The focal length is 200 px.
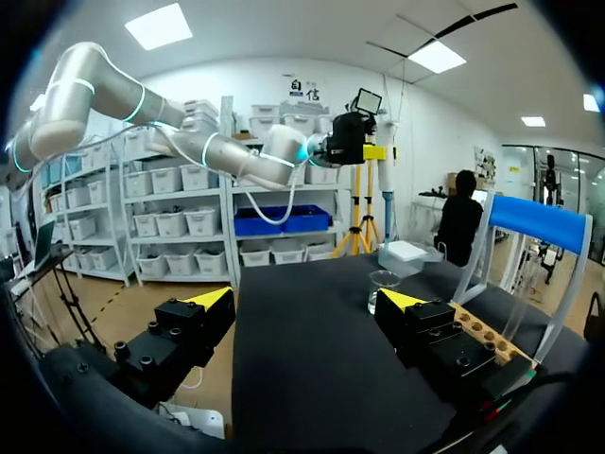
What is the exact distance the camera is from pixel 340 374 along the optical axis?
0.235m

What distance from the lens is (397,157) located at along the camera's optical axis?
2.461 m

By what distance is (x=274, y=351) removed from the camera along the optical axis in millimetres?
284

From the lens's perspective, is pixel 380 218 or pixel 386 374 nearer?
pixel 386 374

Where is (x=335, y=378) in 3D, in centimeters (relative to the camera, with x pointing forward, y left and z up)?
(22.6, -4.2, -23.4)

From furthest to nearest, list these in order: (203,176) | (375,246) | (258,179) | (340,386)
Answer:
(375,246) → (203,176) → (258,179) → (340,386)

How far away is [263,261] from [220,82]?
2.126 meters

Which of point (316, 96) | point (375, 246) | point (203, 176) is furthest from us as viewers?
point (375, 246)

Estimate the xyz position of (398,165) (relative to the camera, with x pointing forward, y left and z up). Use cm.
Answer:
(248.5, -127.4, 77.5)

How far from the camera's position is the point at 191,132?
0.449 m

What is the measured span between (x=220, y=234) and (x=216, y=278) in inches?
18.19

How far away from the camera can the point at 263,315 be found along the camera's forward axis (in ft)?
1.260

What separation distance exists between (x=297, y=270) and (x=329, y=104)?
2.213m

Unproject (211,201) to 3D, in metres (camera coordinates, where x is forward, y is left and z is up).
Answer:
(1.992, 1.035, 0.207)

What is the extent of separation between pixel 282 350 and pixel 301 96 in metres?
2.440

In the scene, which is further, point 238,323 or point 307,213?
point 307,213

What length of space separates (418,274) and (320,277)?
0.298 m

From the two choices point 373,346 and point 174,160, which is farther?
point 174,160

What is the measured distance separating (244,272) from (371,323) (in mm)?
398

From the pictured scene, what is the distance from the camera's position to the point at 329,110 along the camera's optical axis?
214.8 centimetres

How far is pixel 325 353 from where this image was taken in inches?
11.07

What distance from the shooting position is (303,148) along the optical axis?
20.14 inches

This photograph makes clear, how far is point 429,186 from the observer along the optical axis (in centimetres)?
268.2
